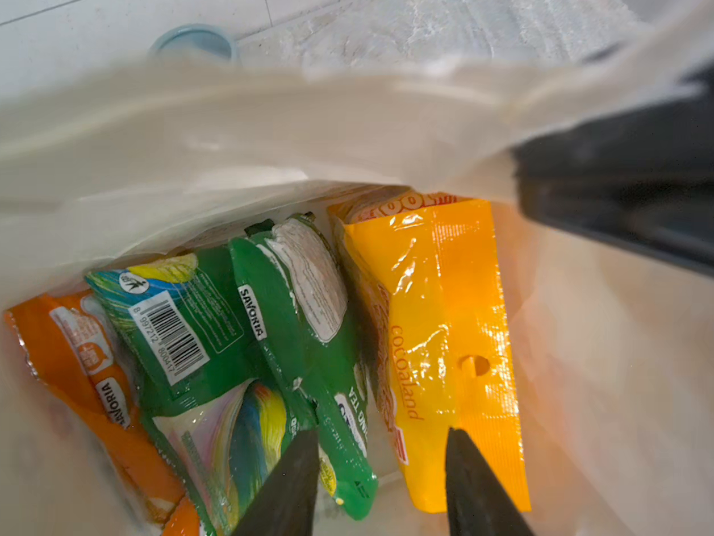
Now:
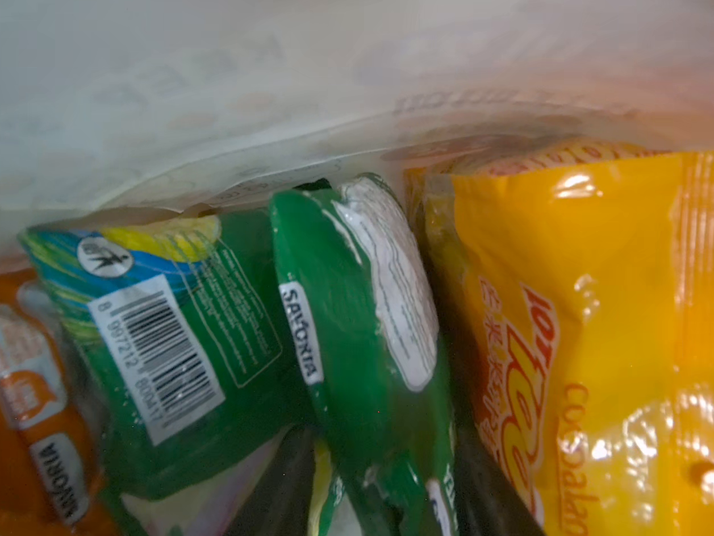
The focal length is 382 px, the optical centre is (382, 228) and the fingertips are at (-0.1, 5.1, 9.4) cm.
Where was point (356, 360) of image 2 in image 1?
[286, 326]
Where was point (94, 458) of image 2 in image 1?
[131, 393]
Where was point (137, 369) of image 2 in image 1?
[158, 343]
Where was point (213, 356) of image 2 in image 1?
[200, 335]
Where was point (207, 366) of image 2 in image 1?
[197, 341]
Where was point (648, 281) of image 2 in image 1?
[424, 271]
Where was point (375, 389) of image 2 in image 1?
[299, 341]
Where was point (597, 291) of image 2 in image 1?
[399, 278]
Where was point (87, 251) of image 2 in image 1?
[123, 280]
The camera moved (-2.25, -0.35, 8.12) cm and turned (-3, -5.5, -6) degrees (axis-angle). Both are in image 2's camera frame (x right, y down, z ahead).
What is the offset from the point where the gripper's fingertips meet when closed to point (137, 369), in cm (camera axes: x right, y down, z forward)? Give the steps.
In image 1: (158, 343)
Lens distortion: small
Corrected for the turn = (158, 343) rotated by (3, 5.5, 6) degrees = (198, 296)
Shift in y = 296 - 369 = -73 px
Pixels from centre = 296 - 228 = 68 px
Depth = (focal length * move down - pixels from centre * move ahead) / shift = (382 * (-0.35) - 68 * 8.12) / (-73) = (-133.7 - 552.16) / (-73) = -685.86 / (-73) = 9.4 cm
Right of the camera ≈ -6.0 cm
Down from the camera ≈ 3.2 cm
From the fingertips = (right, down, depth) - fingertips = (-6.0, 3.2, 9.4) - (-0.1, 5.1, 9.4) = (-5.9, -1.9, 0.0) cm
Between the fingers? no
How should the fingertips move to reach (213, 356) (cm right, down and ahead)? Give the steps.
In image 1: (200, 335)
Lens distortion: small
Corrected for the turn = (200, 335) rotated by (3, 5.5, 6) degrees = (236, 293)
Shift in y = 293 - 356 = -63 px
Pixels from centre = 293 - 228 = 65 px
Depth = (focal length * move down - pixels from centre * move ahead) / shift = (382 * (-0.35) - 65 * 8.12) / (-63) = (-133.7 - 527.8) / (-63) = -661.5 / (-63) = 10.5 cm
Right of the camera ≈ -4.6 cm
Down from the camera ≈ 3.3 cm
From the fingertips = (right, down, depth) - fingertips = (-4.6, 3.3, 10.5) - (-0.1, 5.1, 9.4) = (-4.5, -1.8, 1.1) cm
Between the fingers? no
